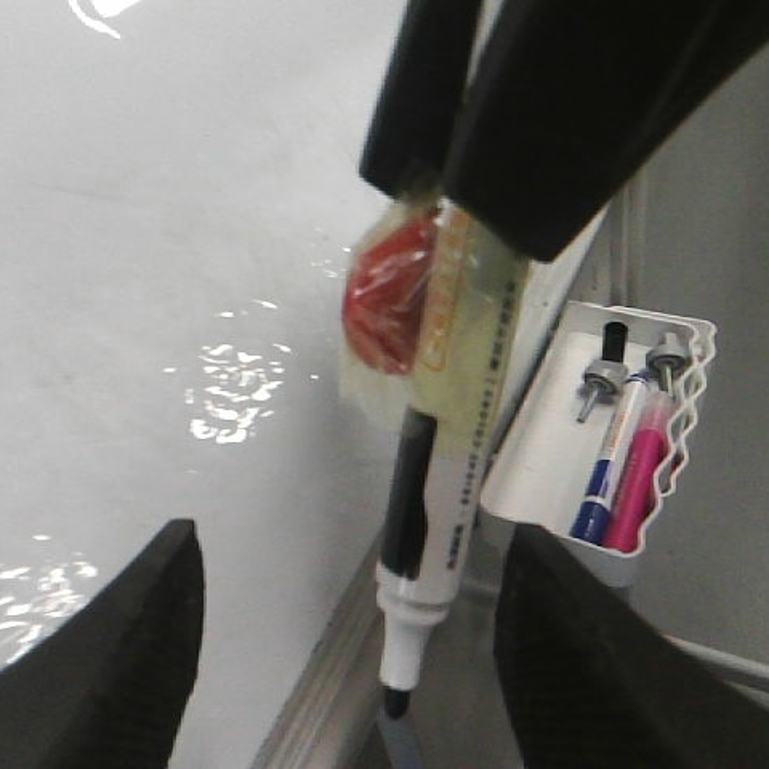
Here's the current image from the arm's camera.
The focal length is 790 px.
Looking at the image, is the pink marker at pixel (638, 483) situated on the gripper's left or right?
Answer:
Right.
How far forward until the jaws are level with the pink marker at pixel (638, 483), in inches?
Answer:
11.1 in.
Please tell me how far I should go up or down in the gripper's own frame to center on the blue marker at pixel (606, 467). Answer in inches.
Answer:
5.7 in down.
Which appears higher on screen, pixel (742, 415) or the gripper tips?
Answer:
Pixel (742, 415).
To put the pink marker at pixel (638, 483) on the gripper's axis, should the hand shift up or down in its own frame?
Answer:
Down.
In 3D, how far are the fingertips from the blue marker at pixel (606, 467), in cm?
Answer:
36.3 cm.
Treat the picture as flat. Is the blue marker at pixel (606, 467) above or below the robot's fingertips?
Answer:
Above.
